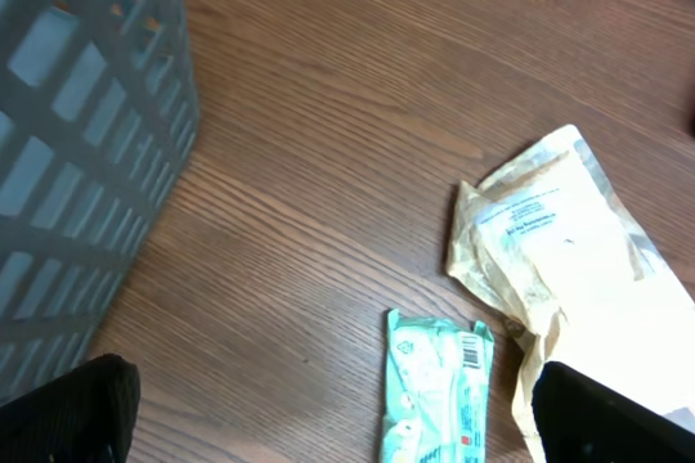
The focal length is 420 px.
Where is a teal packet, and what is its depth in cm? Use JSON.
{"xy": [439, 354], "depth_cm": 29.6}
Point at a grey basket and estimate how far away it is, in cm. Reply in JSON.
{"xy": [59, 98], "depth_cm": 13.6}
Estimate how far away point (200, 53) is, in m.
0.351
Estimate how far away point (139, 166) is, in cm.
22.7
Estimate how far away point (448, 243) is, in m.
0.336
